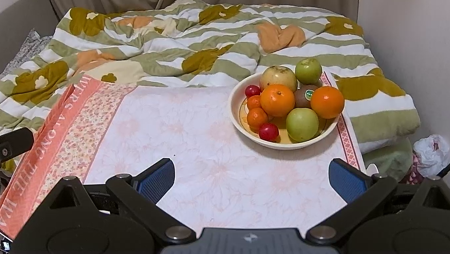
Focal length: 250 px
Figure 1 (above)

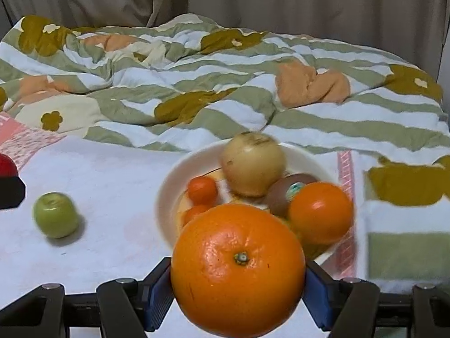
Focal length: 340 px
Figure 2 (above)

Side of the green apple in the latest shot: left.
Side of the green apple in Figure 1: right.
